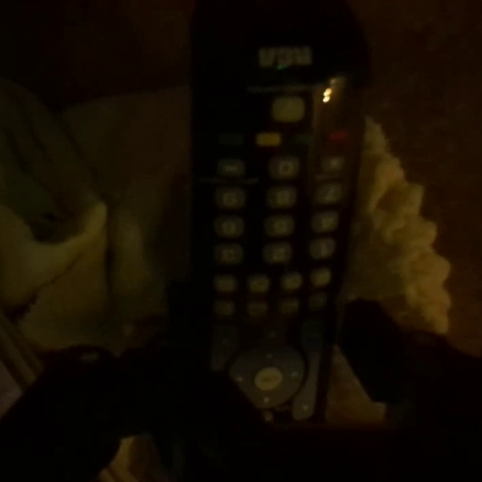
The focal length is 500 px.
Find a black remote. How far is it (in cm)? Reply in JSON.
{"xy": [279, 210], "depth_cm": 13.4}
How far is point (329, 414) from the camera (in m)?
0.167
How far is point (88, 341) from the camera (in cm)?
15.0
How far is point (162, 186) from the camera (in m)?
0.155
